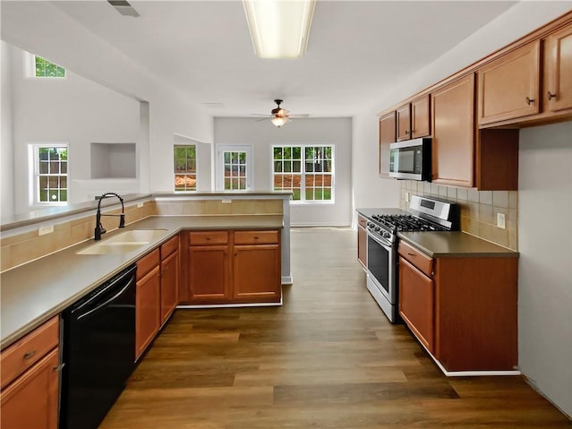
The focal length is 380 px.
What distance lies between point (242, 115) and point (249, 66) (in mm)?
4258

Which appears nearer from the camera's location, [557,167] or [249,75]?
[557,167]

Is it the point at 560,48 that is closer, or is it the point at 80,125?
the point at 560,48

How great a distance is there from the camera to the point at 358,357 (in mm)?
2892

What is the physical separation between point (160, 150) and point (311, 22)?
10.2 ft

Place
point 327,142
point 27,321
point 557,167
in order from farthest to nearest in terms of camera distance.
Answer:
point 327,142, point 557,167, point 27,321

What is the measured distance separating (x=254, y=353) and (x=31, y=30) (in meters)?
2.79

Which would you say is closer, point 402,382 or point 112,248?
point 402,382

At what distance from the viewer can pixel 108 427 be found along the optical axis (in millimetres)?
2105

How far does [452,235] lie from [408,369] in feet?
3.84

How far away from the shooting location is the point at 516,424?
6.90ft

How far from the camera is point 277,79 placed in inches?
202

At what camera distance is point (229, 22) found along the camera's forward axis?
10.2 feet

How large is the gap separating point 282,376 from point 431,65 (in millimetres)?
3692

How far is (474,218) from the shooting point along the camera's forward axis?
3.11m

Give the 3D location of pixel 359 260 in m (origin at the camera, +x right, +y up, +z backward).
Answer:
(1.01, -0.63, -5.26)

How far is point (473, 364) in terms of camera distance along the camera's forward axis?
2.62m

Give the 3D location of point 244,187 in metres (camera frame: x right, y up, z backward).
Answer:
(-1.02, 0.67, -9.49)

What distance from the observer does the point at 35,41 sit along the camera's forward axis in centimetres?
267

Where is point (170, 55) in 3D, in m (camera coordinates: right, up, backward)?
(-1.19, 1.65, -3.96)

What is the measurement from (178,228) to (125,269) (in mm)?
1290

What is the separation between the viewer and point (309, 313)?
12.5 feet

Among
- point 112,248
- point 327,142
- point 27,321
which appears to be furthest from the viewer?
point 327,142
